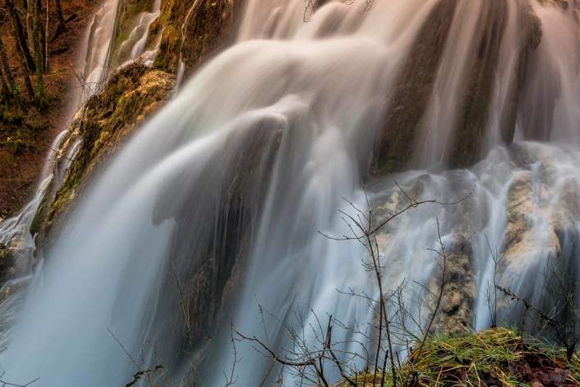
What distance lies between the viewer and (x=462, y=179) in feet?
17.6

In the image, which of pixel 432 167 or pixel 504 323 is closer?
pixel 504 323

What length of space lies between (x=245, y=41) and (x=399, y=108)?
10.8ft

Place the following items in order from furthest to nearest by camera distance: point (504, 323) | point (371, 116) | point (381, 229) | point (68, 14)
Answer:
point (68, 14)
point (371, 116)
point (381, 229)
point (504, 323)

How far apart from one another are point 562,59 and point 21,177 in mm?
10904

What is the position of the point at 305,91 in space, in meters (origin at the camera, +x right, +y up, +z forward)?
(0.19, 1.51, 6.11)

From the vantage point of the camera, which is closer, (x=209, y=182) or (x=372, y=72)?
(x=209, y=182)

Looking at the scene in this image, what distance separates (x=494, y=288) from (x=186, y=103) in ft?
16.2

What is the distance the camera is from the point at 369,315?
429 cm

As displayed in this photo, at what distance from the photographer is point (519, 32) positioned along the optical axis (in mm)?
6110

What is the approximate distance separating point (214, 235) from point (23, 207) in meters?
6.13

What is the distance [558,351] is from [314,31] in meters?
5.75

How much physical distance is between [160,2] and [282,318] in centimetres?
856

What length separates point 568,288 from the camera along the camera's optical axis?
14.7 ft

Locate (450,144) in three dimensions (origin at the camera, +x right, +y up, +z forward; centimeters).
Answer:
(200, 63, 559)

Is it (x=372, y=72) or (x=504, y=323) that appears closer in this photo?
(x=504, y=323)

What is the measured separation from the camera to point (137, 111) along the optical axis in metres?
6.82

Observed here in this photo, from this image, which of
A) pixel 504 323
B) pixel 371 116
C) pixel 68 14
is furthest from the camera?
pixel 68 14

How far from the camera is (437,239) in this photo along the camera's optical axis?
479cm

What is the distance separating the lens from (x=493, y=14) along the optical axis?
20.0ft

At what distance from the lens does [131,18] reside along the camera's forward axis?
9.99m

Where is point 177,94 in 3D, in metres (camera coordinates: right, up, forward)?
(-2.01, 1.74, 6.93)

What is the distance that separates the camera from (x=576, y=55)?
6.63 metres
